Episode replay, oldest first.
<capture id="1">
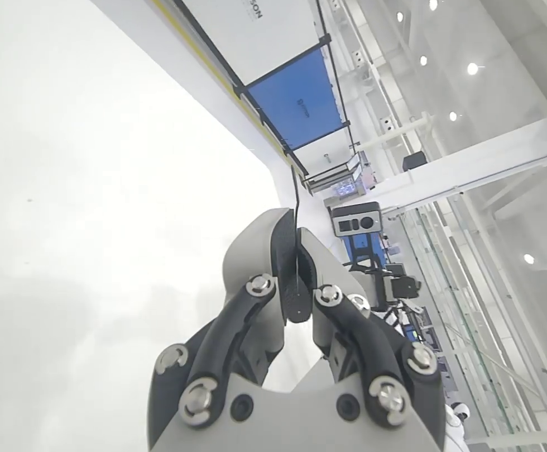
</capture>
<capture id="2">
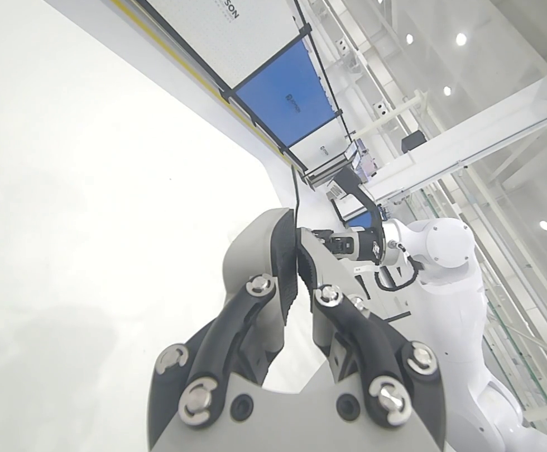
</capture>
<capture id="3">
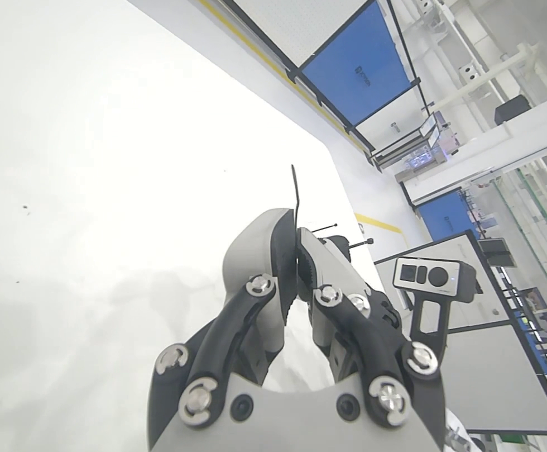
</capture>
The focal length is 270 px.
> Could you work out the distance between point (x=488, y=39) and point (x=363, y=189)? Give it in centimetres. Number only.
314.4
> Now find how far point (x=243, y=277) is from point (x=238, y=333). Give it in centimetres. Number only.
2.7
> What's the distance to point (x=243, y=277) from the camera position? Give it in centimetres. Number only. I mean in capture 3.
10.3
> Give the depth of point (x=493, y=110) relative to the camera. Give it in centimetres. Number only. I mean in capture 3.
329.8
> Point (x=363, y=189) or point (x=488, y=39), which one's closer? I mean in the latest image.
point (x=363, y=189)
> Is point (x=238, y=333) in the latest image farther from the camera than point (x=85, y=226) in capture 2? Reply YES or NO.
NO
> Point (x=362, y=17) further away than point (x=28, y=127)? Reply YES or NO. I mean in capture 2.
YES
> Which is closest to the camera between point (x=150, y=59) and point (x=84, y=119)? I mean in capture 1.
point (x=84, y=119)
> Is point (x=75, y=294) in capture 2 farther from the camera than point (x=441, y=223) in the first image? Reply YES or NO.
NO
